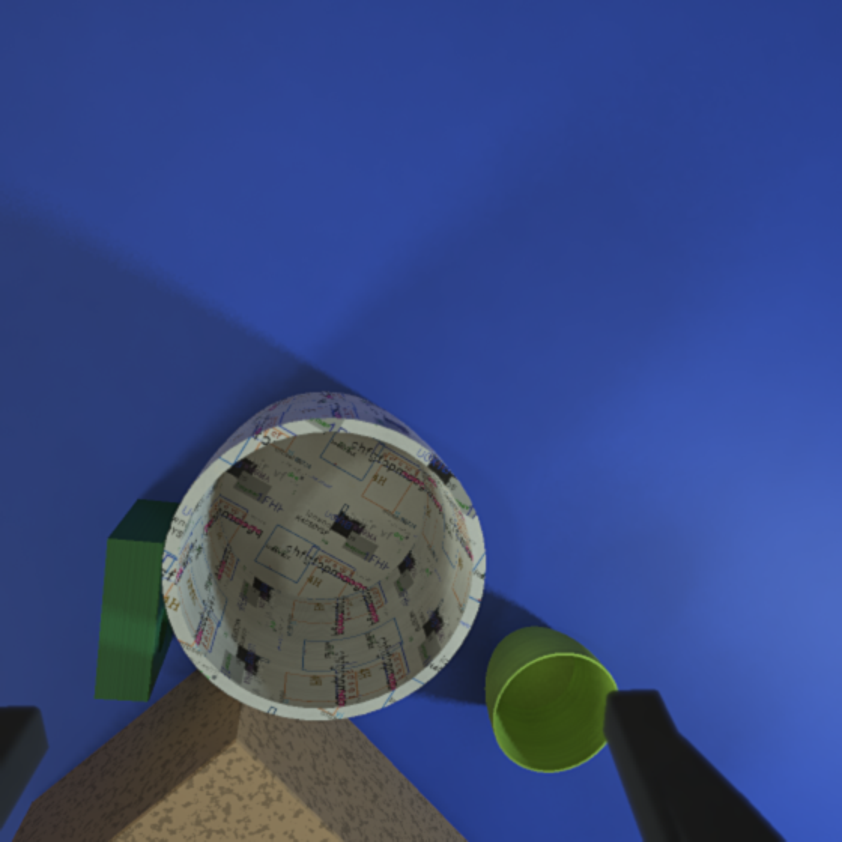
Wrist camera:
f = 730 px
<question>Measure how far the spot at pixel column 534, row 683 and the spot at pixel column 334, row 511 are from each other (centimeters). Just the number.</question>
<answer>14</answer>
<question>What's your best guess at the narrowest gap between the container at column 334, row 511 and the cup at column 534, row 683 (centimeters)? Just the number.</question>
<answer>5</answer>
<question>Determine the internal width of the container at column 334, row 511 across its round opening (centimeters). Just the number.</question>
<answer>10</answer>
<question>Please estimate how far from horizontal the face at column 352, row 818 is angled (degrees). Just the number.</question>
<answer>90</answer>
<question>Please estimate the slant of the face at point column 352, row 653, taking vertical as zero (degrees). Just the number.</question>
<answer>3</answer>
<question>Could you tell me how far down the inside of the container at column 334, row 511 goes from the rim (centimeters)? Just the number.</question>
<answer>8</answer>
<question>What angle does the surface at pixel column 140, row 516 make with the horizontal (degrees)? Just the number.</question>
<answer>90</answer>
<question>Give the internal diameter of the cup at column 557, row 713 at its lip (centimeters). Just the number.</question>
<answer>6</answer>
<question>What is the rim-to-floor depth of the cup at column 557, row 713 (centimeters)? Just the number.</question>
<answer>4</answer>
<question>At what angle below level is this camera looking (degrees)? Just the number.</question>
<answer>76</answer>
